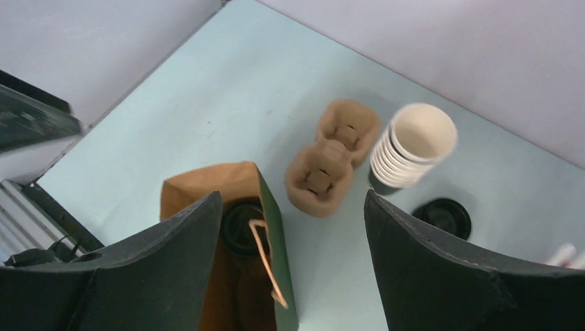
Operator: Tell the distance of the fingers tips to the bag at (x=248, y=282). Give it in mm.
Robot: About 436 mm
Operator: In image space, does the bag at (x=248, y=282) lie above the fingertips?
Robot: No
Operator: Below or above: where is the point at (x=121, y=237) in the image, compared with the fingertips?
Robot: Below
